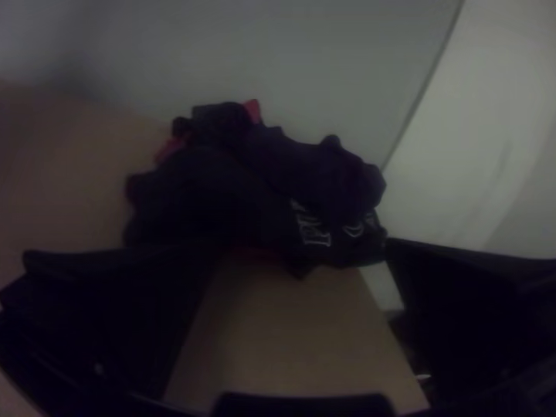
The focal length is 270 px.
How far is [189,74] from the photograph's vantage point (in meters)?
0.559

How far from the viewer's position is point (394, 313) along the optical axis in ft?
4.394

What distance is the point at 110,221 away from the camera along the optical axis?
24.3 centimetres

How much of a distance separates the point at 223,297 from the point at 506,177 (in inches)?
51.97

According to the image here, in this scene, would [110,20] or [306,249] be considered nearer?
[306,249]

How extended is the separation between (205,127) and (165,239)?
6.09 inches

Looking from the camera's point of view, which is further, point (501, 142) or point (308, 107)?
point (501, 142)

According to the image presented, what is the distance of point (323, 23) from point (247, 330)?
645 millimetres

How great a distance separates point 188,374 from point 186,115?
60.2 cm

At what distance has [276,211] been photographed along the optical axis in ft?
0.835

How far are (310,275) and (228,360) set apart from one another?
0.145m

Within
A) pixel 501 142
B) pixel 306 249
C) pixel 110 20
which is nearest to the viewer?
pixel 306 249

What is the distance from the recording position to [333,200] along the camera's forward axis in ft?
0.884

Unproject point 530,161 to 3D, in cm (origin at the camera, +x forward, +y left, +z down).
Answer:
(86.5, -126.1, -19.4)

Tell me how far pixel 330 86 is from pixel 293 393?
651 mm

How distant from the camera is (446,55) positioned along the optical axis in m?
0.577

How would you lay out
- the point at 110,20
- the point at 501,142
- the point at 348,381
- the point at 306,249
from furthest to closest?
the point at 501,142, the point at 110,20, the point at 306,249, the point at 348,381

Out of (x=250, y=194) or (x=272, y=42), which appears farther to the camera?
(x=272, y=42)

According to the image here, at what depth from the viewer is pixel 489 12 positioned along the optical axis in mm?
477

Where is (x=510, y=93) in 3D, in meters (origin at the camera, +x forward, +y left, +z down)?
(0.656, -0.900, -0.420)

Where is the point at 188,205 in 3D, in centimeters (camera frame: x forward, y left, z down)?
(23.5, 8.3, -0.2)

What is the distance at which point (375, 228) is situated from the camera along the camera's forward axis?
30.2 centimetres

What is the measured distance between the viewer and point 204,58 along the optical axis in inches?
21.33
